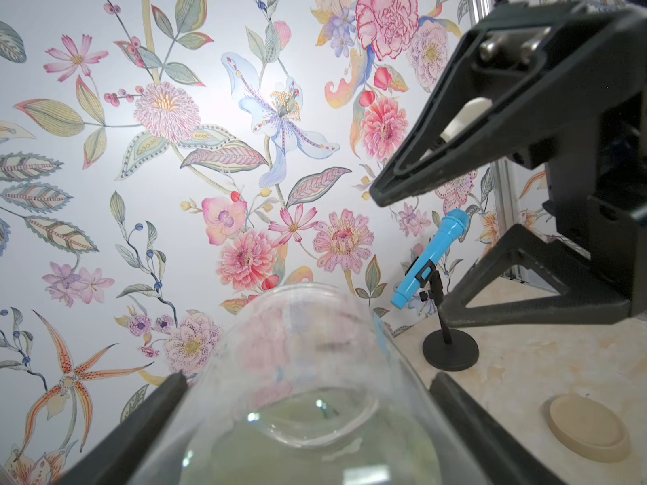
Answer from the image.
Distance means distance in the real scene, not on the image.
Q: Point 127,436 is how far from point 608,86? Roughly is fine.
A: approx 143 millimetres
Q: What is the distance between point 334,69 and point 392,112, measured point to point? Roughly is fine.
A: Close to 160 millimetres.
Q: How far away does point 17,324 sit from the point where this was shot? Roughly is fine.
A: 419 millimetres from the camera.
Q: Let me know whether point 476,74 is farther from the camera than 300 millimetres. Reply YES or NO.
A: NO
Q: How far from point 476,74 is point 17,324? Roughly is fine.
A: I get 664 millimetres.
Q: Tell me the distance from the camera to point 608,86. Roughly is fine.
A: The depth is 70 millimetres.
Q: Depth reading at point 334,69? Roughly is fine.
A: Point 334,69 sits about 561 millimetres away.
